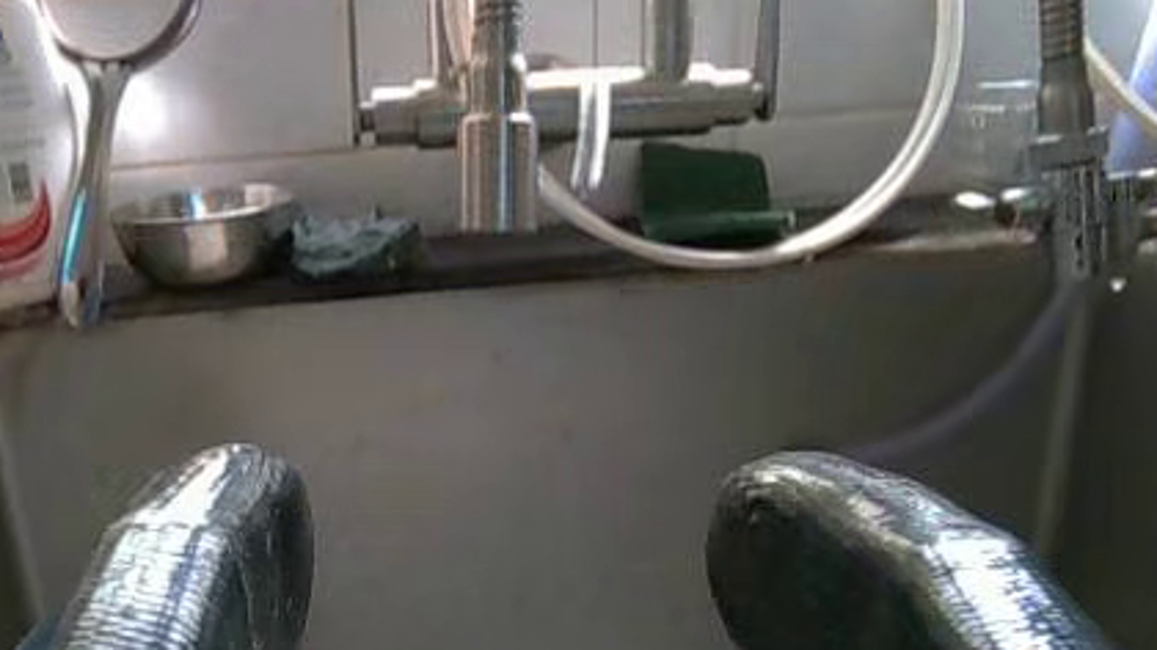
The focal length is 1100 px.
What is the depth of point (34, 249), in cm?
47.2
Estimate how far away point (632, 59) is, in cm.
51.0
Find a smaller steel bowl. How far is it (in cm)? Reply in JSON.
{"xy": [202, 235], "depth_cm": 47.5}
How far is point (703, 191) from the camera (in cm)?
53.6
